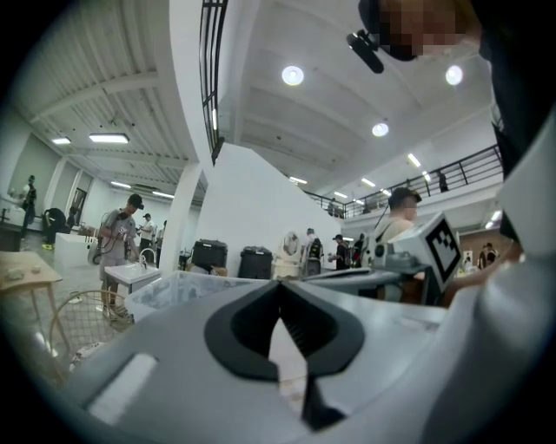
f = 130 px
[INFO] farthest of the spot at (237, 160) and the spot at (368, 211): The spot at (368, 211)
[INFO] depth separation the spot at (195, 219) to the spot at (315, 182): 14 ft
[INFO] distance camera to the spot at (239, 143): 21 ft
